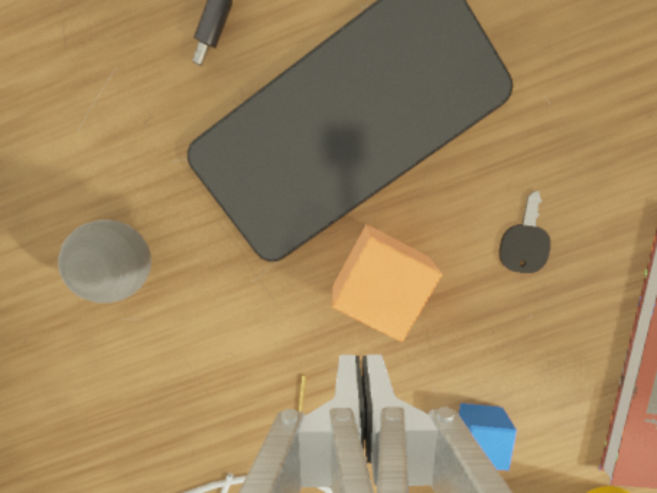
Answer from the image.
What's the depth to the ball seen at x=104, y=260?
[A] 47 cm [B] 23 cm
Answer: B
What's the depth to the key seen at x=526, y=242?
[A] 51 cm [B] 13 cm [C] 26 cm
Answer: C
What's the depth to the phone seen at x=350, y=117?
[A] 24 cm [B] 16 cm
Answer: A
What's the depth to the cube seen at x=384, y=284?
[A] 14 cm [B] 8 cm [C] 5 cm [D] 23 cm
Answer: D
What's the depth to the block seen at x=491, y=431?
[A] 12 cm [B] 25 cm
Answer: B
What's the depth to the spot at x=552, y=149?
[A] 81 cm [B] 146 cm [C] 45 cm [D] 25 cm
Answer: D
Roughly how far is the block seen at x=491, y=431 from the ball seen at x=104, y=260 in the actual scene?
[A] 12 cm [B] 22 cm
Answer: B
